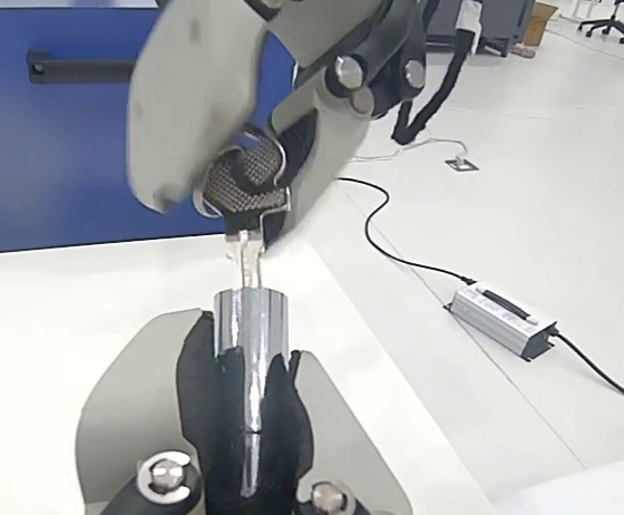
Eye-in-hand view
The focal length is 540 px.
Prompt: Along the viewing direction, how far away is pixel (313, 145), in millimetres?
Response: 143 millimetres

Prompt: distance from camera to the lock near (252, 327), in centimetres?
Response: 12.0 centimetres

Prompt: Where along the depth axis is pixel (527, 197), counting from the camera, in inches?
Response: 96.0 inches

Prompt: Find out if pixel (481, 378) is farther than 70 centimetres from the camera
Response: Yes

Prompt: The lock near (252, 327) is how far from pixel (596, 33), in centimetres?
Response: 702.3 centimetres

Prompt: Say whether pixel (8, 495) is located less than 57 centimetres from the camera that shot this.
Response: Yes

